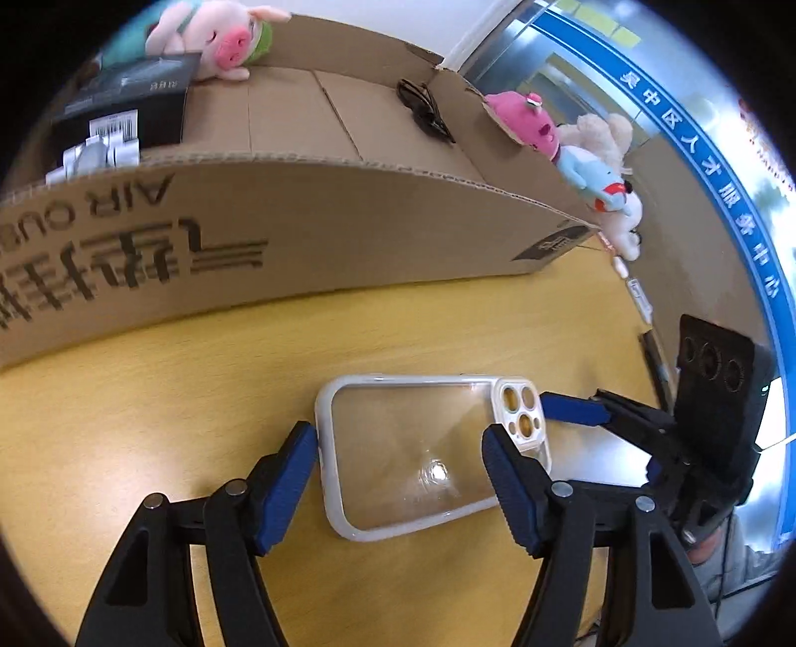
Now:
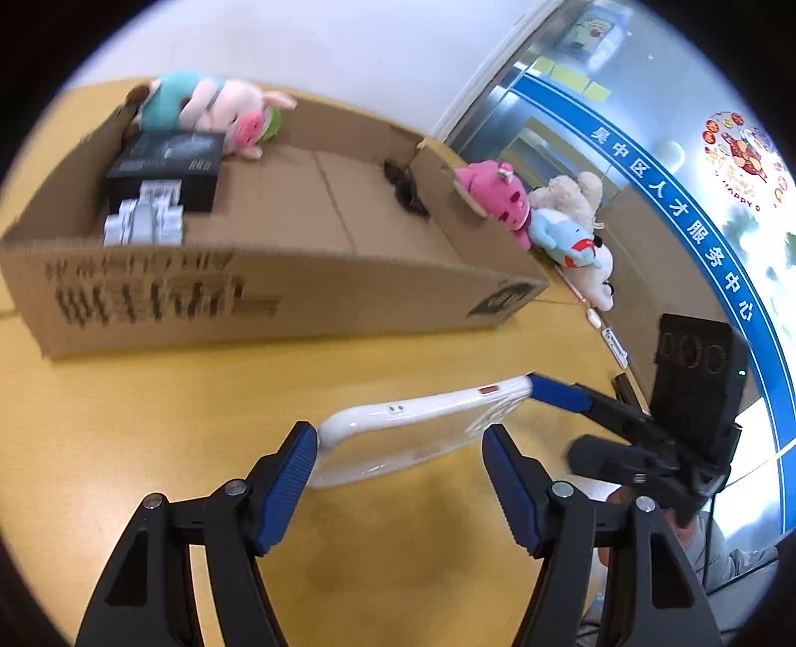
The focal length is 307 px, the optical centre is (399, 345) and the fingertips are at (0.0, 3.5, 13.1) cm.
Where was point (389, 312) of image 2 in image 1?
[416, 254]
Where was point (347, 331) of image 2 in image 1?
[359, 284]
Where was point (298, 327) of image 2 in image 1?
[293, 279]
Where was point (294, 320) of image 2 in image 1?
[288, 272]
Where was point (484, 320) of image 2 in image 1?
[526, 266]
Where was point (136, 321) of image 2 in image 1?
[65, 302]
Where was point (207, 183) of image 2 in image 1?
[172, 106]
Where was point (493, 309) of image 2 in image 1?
[541, 254]
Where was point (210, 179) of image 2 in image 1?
[175, 99]
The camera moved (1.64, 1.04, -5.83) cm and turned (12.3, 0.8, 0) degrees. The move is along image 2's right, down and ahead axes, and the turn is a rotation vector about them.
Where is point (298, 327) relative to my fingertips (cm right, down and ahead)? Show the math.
Same point in image 1: (293, 279)
Lens distortion: too large to triangulate
Estimated depth ≈ 18.7 cm
Right of the camera ≈ -6.4 cm
Down from the camera ≈ -1.2 cm
Offset = (right, down, depth) − fingertips = (-6.4, -1.2, 18.7) − (0.0, 3.5, 13.1) = (-6.4, -4.7, 5.6) cm
Between the fingers? no
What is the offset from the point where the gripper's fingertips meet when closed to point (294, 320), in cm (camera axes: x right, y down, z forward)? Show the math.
Same point in image 1: (288, 272)
Lens distortion: too large to triangulate
Estimated depth ≈ 17.7 cm
Right of the camera ≈ -6.3 cm
Down from the camera ≈ -1.5 cm
Offset = (right, down, depth) − fingertips = (-6.3, -1.5, 17.7) − (0.0, 3.5, 13.1) = (-6.3, -5.0, 4.6) cm
Between the fingers? no
